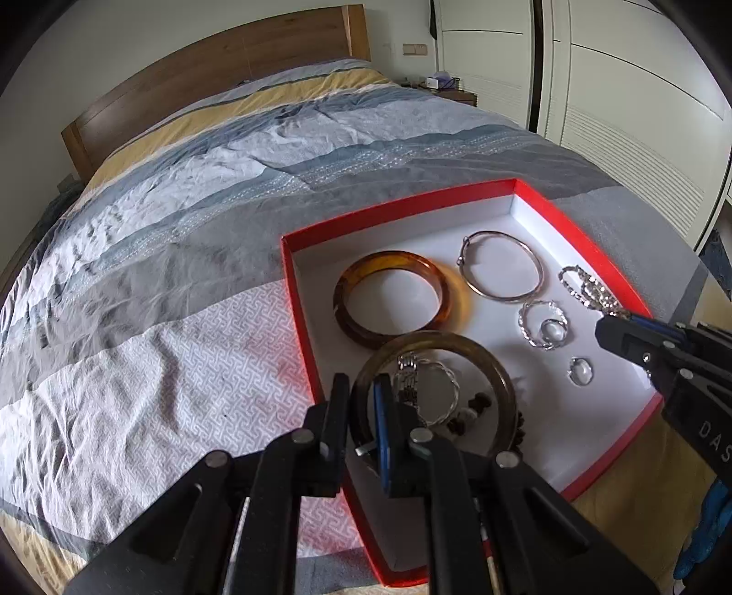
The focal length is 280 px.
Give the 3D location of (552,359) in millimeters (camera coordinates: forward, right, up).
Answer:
(145, 119, -32)

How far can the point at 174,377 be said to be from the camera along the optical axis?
16.5cm

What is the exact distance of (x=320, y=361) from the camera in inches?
6.29

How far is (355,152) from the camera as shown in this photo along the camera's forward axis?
1.200 feet

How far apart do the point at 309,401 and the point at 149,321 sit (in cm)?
17.7

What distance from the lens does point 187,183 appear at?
42.4cm

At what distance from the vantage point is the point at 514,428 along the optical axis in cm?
10.8

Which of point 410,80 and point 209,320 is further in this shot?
point 410,80

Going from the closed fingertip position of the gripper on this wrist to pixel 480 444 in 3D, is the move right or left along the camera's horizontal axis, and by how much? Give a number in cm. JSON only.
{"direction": "right", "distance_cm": 6.1}

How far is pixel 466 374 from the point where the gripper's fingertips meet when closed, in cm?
6.2

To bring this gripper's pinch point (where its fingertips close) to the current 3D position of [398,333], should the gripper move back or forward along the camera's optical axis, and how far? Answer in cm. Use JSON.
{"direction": "forward", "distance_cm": 3.8}

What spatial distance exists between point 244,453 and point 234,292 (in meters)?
0.124

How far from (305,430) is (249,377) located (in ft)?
0.323

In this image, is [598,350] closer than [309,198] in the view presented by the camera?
Yes

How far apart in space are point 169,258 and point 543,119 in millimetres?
1458

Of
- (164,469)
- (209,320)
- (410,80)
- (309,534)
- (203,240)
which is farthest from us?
(410,80)

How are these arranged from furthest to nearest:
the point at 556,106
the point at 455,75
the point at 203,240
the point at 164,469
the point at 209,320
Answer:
the point at 455,75 > the point at 556,106 > the point at 203,240 > the point at 209,320 > the point at 164,469

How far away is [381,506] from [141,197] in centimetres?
70.0

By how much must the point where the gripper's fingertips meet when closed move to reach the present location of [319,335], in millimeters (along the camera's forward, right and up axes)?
(42, -26, 18)

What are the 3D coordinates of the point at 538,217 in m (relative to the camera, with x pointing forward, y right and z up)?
(0.193, 0.148, 0.076)

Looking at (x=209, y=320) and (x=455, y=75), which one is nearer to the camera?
(x=209, y=320)

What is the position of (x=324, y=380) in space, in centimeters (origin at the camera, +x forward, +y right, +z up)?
(14.9, -2.1, -3.9)

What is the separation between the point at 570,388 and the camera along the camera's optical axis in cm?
13.1

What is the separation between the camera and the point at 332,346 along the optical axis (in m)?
0.166

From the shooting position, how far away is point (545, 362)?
5.68 inches

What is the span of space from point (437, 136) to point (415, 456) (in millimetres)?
477

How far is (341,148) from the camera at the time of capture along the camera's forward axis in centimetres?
38.2
